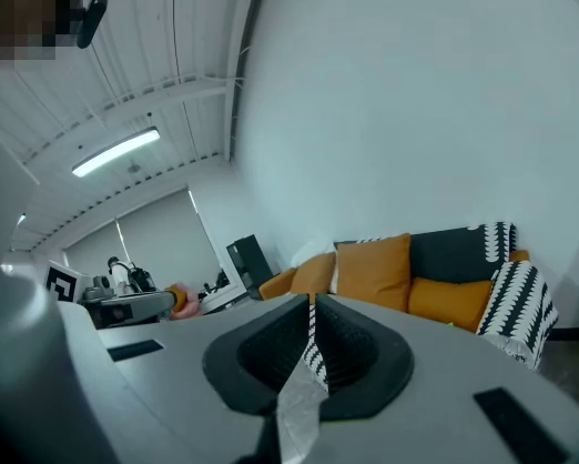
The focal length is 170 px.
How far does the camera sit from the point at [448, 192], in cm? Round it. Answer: About 45 centimeters
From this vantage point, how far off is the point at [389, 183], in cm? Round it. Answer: About 67 centimeters
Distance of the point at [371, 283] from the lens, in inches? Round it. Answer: About 28 inches
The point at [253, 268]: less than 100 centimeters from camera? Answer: No
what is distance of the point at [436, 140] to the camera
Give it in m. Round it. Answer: About 0.40 meters
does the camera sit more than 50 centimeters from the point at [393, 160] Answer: Yes
